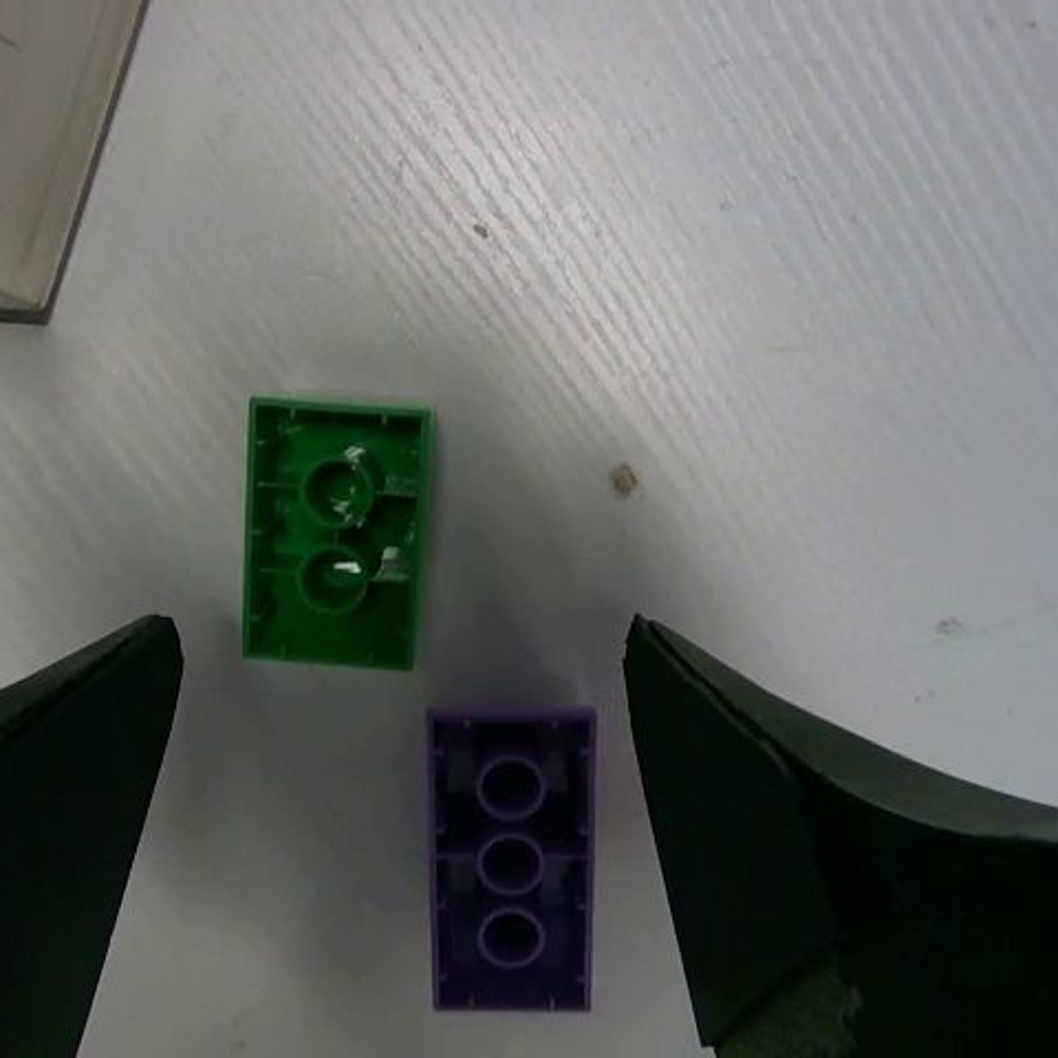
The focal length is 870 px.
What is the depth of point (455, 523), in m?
0.175
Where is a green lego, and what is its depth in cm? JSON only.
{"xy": [336, 483], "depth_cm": 15.7}
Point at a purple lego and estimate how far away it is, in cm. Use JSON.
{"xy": [512, 772], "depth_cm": 16.5}
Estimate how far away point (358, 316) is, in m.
0.167
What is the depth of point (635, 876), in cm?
18.8
